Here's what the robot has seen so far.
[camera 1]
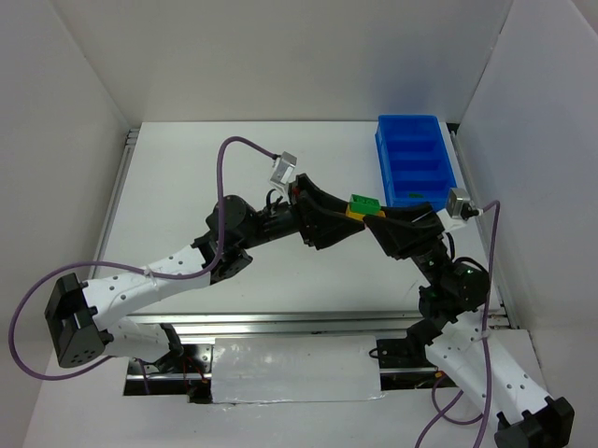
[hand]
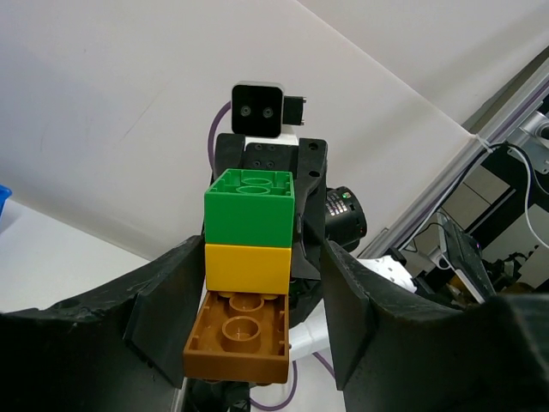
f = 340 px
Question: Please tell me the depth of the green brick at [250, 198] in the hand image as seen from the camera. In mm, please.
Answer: 119

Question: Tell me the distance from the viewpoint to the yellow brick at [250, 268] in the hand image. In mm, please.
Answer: 126

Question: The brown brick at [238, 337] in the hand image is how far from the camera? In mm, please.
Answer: 112

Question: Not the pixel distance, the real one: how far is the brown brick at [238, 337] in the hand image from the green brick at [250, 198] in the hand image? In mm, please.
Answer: 47

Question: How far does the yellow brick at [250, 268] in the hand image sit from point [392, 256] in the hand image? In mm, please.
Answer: 423

